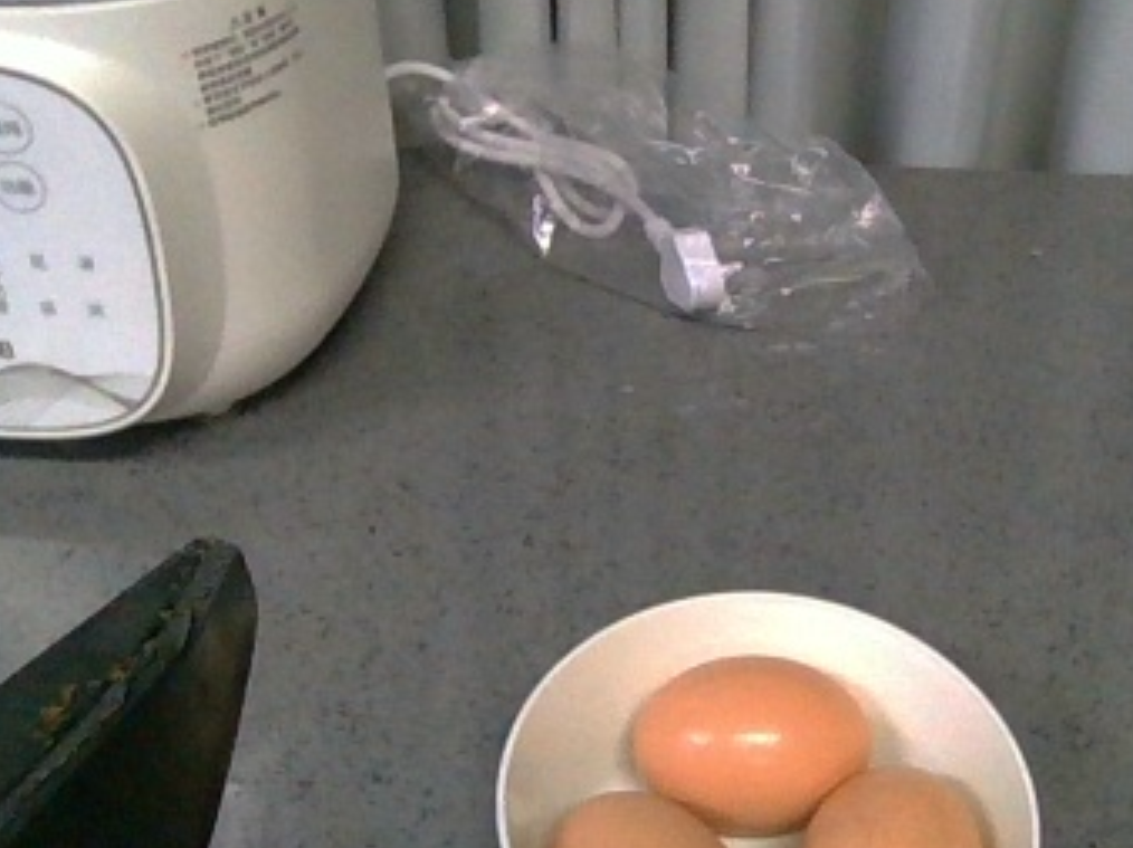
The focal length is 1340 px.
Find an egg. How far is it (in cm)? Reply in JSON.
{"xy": [745, 739], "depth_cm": 30.8}
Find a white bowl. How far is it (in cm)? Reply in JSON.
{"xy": [568, 752], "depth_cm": 31.4}
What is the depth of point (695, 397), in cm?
49.9
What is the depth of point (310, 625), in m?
0.393
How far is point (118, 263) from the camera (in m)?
0.399
